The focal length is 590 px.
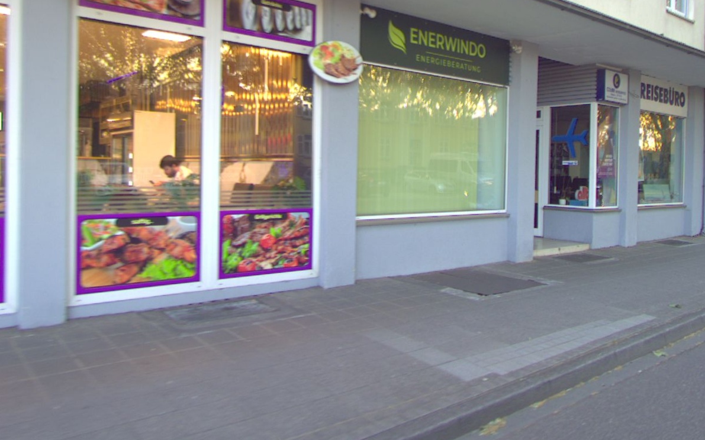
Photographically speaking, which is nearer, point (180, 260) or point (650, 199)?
point (180, 260)

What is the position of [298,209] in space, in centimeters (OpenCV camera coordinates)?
(-59, -11, 633)

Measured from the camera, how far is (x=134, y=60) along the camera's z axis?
33.6 ft

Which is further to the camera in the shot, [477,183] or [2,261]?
[477,183]

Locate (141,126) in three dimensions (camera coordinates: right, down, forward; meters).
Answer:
(-3.33, -1.41, 9.07)

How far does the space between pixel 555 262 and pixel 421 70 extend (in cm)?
333

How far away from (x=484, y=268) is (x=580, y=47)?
4.01m

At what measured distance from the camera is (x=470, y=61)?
795 cm

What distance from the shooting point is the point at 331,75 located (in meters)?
6.18

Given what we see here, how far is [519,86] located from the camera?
8609 mm

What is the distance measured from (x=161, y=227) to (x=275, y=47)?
2.12m

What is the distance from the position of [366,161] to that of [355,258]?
1.53 metres

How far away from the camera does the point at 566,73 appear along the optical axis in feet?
35.1

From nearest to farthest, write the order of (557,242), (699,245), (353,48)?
(353,48) → (557,242) → (699,245)

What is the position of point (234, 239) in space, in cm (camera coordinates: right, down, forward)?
(-118, 19, 585)

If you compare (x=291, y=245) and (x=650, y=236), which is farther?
(x=650, y=236)

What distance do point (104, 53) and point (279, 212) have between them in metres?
5.44

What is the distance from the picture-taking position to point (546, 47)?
926cm

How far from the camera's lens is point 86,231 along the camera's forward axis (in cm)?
494

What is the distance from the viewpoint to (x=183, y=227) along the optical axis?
18.1 feet

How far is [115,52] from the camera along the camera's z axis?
30.8ft

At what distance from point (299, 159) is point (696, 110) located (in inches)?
401

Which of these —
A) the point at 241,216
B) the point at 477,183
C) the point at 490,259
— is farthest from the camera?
the point at 477,183
